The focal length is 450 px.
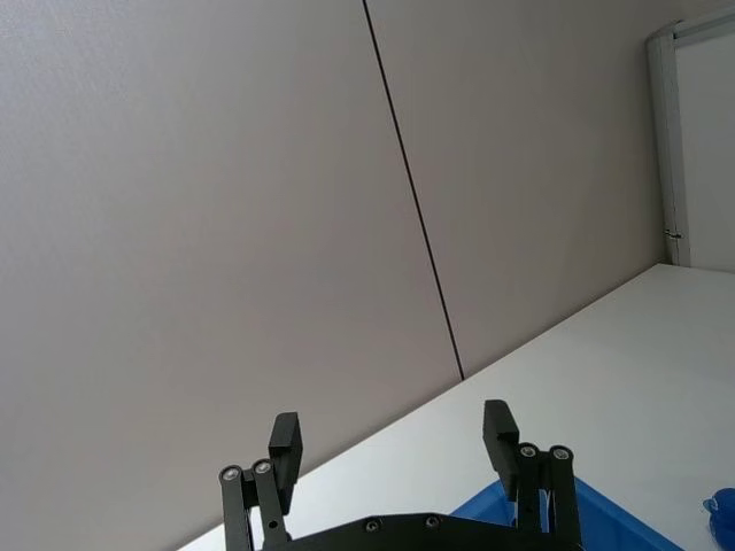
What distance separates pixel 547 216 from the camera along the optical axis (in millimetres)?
624

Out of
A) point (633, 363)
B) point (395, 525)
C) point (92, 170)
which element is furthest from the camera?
point (633, 363)

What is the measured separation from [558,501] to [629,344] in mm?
511

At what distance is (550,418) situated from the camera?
485 millimetres

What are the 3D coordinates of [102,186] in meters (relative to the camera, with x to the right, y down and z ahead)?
(-0.232, -0.072, 0.391)

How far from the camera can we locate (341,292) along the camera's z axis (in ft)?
1.658

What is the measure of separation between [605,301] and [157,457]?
0.627m

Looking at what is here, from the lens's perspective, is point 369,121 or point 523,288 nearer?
point 369,121

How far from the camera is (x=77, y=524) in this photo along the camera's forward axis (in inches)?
16.07

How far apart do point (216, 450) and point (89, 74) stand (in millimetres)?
370

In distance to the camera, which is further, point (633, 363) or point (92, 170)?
point (633, 363)

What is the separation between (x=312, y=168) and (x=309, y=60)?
0.352 ft

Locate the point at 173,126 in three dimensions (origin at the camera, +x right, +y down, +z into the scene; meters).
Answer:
(-0.178, -0.129, 0.410)

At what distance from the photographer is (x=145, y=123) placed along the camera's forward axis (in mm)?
399

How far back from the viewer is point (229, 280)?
450mm

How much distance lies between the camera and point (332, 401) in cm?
51.7

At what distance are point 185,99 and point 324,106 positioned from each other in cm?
13.5

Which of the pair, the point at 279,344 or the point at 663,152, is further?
the point at 663,152

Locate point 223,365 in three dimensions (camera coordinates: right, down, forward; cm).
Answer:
(-14.8, 9.8, 45.8)

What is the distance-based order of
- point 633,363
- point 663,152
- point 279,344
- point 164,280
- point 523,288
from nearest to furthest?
point 164,280, point 279,344, point 633,363, point 523,288, point 663,152

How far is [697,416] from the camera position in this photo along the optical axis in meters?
0.435

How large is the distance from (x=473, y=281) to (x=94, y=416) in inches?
17.31

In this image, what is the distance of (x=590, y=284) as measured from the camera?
0.684 m
